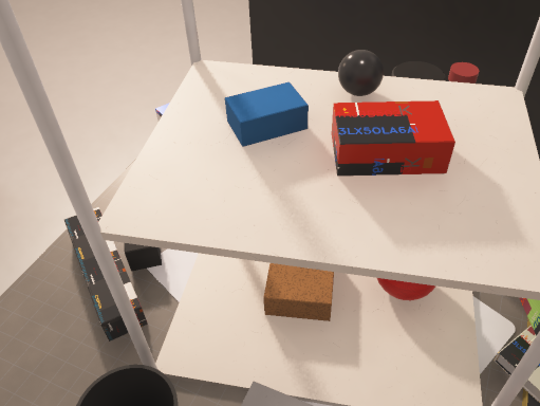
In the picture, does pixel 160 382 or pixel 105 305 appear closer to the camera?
pixel 160 382

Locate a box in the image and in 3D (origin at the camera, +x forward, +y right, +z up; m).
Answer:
(391,139), at (0.390, 0.094, 0.049)

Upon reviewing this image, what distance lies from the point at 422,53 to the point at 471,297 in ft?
1.688

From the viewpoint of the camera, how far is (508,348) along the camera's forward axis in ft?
1.683

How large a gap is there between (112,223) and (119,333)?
0.233 m

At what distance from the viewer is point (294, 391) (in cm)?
51.4

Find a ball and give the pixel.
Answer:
(360, 72)

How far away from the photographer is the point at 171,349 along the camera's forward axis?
21.76 inches

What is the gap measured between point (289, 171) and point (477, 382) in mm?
301

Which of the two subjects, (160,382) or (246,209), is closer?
(246,209)

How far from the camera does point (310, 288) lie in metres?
0.560

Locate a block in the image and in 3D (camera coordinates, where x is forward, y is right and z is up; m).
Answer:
[266,113], at (0.431, -0.002, 0.075)

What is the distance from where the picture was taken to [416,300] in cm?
58.4

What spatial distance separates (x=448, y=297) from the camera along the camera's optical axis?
1.919ft

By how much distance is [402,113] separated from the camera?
413mm

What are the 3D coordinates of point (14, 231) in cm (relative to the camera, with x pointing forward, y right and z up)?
(155.1, -76.3, -8.4)

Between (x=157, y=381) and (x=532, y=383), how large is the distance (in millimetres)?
354

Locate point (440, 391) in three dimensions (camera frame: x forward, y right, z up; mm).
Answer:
(507, 171, -190)

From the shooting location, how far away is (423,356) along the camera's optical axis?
0.534m
